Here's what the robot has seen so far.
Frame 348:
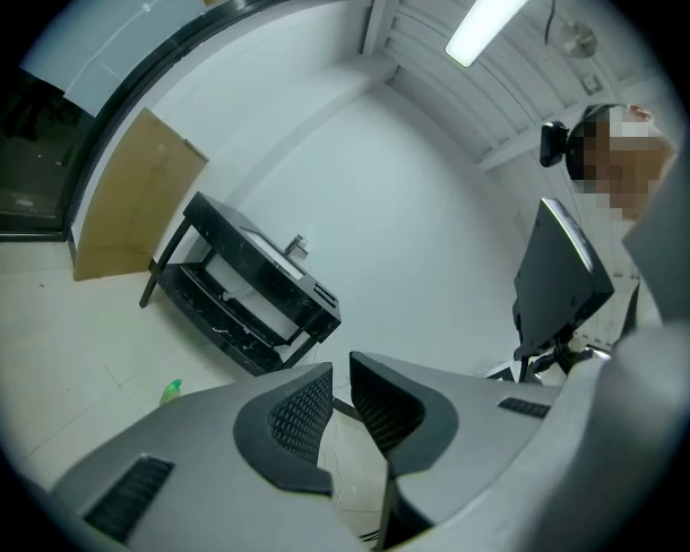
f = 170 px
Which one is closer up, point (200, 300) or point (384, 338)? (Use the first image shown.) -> point (200, 300)
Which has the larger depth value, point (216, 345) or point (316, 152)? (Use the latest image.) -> point (316, 152)
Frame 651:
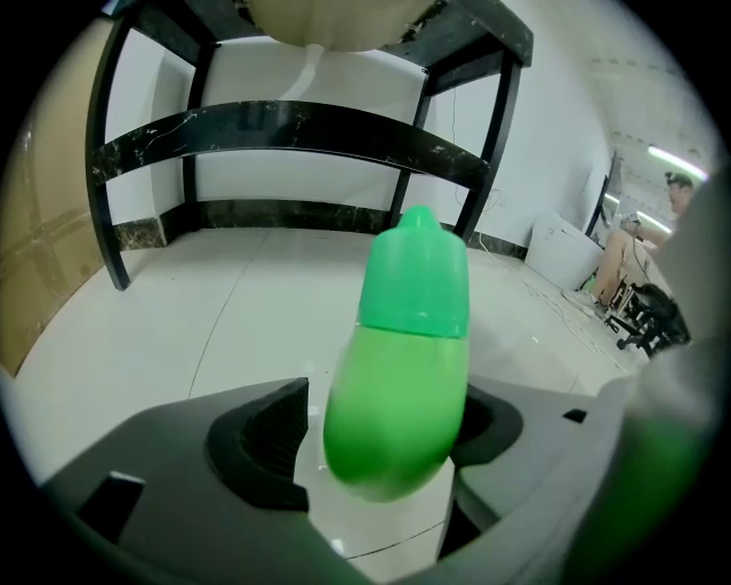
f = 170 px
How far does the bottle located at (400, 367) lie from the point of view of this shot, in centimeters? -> 6.4
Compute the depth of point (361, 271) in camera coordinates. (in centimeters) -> 50.1
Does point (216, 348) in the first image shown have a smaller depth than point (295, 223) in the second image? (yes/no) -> no
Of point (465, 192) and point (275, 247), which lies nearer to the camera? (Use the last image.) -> point (275, 247)
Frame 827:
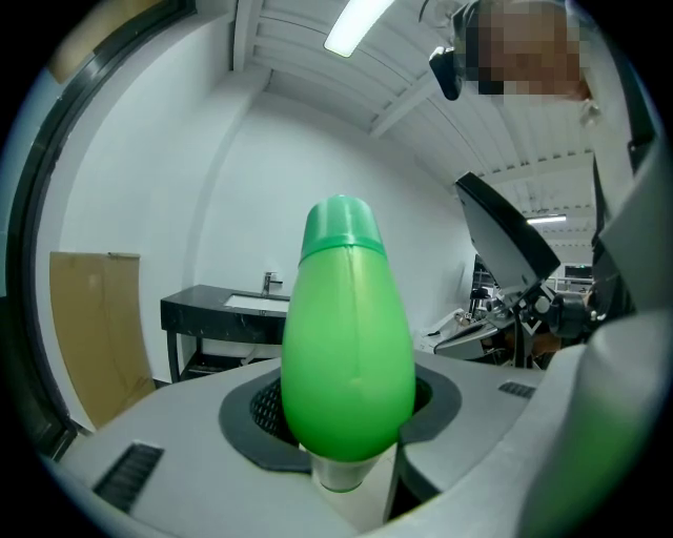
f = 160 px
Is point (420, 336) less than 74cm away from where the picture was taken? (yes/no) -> no
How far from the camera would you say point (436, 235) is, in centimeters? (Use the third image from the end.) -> 131.0
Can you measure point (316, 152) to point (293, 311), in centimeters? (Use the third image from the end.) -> 119.1
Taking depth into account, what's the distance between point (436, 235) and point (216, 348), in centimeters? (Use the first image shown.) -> 192.7
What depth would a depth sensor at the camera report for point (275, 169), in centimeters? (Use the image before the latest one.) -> 56.7
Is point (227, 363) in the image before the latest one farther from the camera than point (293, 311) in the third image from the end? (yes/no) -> no
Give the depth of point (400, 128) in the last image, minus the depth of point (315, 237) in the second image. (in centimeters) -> 82.7
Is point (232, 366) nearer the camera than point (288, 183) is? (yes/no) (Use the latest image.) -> yes
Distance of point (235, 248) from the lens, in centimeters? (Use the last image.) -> 102.3
